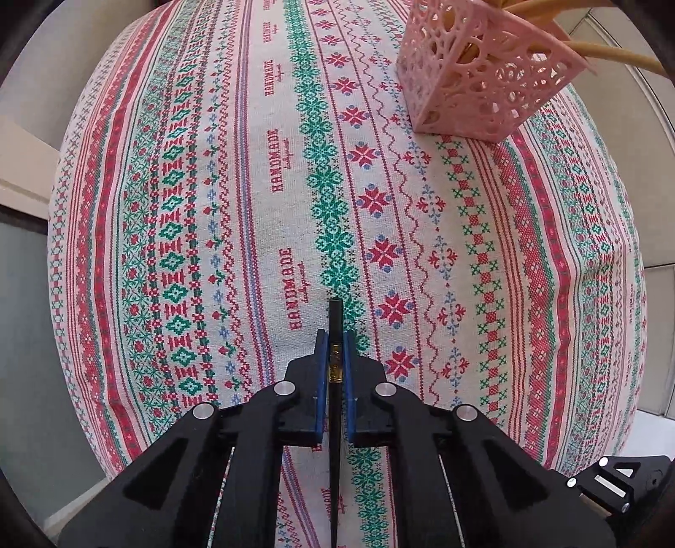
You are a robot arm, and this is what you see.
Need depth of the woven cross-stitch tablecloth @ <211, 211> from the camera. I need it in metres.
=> approx. 0.128 meters
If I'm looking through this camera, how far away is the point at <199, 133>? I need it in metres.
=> approx. 0.130 meters
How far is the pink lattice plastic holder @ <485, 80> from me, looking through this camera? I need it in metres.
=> approx. 0.081 meters
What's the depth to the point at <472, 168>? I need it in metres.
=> approx. 0.134 meters
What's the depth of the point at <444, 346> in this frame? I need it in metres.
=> approx. 0.124 meters
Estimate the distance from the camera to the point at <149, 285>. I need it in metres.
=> approx. 0.122 meters
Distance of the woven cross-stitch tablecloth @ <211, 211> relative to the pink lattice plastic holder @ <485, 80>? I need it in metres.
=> approx. 0.157 meters
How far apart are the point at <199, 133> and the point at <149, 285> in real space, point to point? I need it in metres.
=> approx. 0.098 meters
